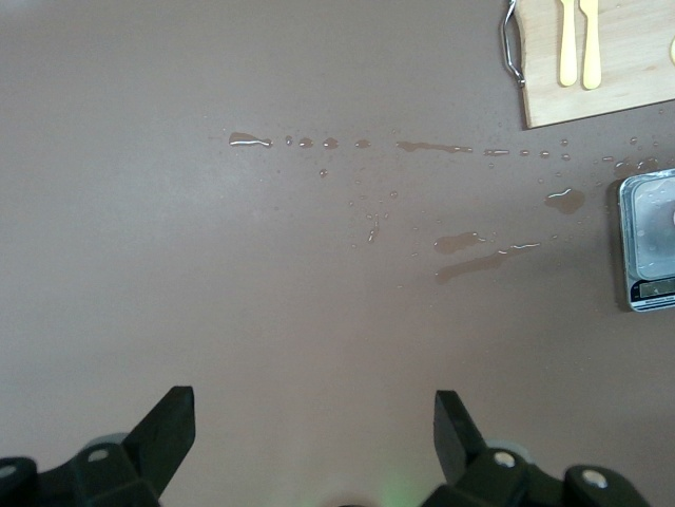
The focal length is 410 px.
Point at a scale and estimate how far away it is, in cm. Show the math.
Position in the image: (645, 194)
Endpoints: (647, 174), (647, 311)
Size in pixels = 311 - 174 = 137 px
Real size ≈ 20.3 cm
Depth = focal length * real size / size in pixels = 410 * 20.3 / 137 = 60.8 cm
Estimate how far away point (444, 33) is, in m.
0.567
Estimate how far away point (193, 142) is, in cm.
60.4
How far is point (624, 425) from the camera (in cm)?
66.0
